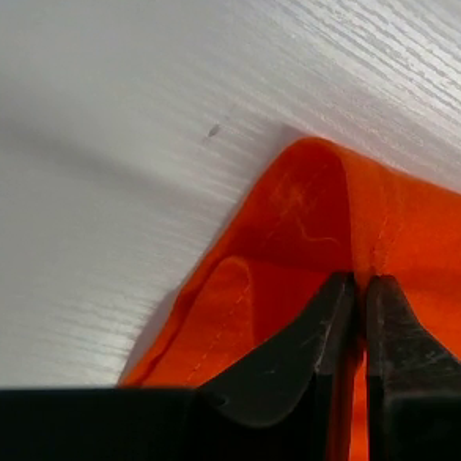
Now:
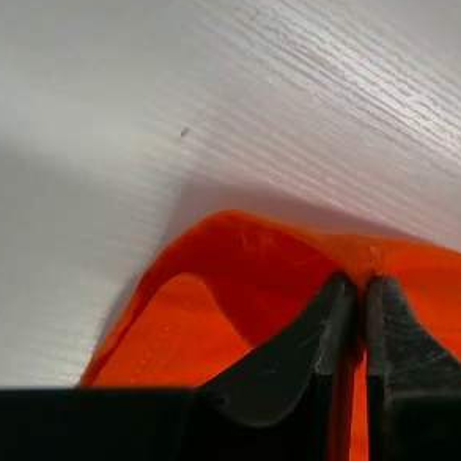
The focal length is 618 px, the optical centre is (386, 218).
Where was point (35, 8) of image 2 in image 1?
out of view
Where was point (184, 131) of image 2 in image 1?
[214, 129]
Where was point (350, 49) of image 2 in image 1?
[416, 32]
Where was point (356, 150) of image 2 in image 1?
[417, 153]
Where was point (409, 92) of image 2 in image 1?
out of view
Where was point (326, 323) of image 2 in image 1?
on the gripper
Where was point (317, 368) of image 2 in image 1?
on the gripper
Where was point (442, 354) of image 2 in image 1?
on the gripper
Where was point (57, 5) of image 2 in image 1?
out of view
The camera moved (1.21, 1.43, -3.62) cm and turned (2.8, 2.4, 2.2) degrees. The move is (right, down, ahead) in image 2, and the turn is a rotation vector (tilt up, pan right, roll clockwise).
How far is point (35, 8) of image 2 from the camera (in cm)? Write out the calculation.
Same point in image 1: out of view, so can't triangulate
Depth by eye ≈ 17.4 cm
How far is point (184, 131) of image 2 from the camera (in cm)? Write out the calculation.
Same point in image 1: (214, 129)
Lens distortion: small
Corrected for the turn = (214, 129) rotated by (-2.8, -2.4, -2.2) degrees = (184, 166)
Disparity in y = 166 − 131 = 35 px
Pixels from centre = 166 − 218 = -52 px
Depth = (focal length × move down − pixels from centre × move ahead) ÷ disparity = (618 × 1.43 − (-52) × (-3.62)) ÷ 35 = (883.74 − 188.24) ÷ 35 = 695.5 ÷ 35 = 19.9 cm
